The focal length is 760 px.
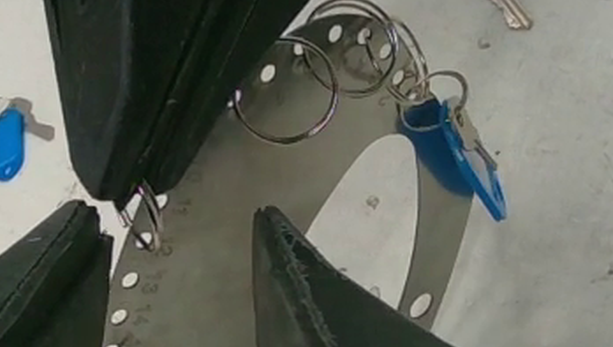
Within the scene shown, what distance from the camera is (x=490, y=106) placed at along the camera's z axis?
29.8cm

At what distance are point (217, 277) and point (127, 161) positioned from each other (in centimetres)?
4.5

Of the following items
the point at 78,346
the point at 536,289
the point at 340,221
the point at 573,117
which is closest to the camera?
the point at 78,346

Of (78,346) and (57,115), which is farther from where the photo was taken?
(57,115)

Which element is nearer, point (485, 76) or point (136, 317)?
point (136, 317)

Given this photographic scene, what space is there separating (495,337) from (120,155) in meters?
0.164

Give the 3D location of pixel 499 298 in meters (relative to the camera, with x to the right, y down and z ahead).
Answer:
(0.062, 0.041, 0.263)

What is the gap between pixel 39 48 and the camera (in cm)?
45.0

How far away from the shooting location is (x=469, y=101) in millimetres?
303

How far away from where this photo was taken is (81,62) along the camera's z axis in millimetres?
134

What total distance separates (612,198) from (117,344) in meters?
0.176

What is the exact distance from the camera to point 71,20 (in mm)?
135

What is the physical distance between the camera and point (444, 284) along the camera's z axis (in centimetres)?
26.2

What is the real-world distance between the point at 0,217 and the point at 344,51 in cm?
28.6

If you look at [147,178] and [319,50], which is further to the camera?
[319,50]

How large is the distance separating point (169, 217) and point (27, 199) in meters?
0.263

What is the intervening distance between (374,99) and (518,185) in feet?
0.382

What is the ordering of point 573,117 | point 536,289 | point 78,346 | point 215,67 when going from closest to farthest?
1. point 78,346
2. point 215,67
3. point 536,289
4. point 573,117

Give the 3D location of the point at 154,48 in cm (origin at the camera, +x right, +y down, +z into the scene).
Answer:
(-2.5, -2.0, 12.1)

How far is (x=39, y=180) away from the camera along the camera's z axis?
0.392m

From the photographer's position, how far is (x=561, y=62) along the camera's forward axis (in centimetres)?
29.4

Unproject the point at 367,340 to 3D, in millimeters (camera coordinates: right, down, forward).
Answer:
(6, 18, 83)

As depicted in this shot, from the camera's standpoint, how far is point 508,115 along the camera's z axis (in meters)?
0.293
